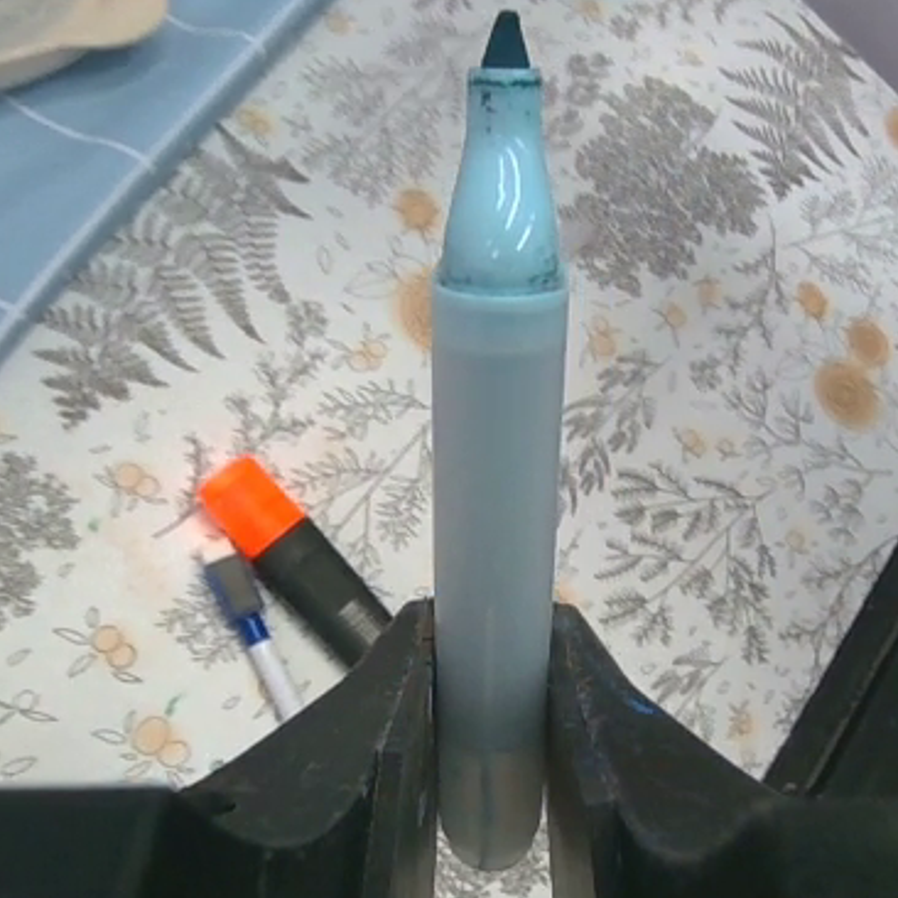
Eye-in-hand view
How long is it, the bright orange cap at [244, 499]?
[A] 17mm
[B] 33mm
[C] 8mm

[B] 33mm

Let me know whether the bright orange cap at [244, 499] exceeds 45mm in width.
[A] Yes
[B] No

[B] No

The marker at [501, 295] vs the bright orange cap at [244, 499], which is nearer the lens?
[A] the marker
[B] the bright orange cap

[A] the marker

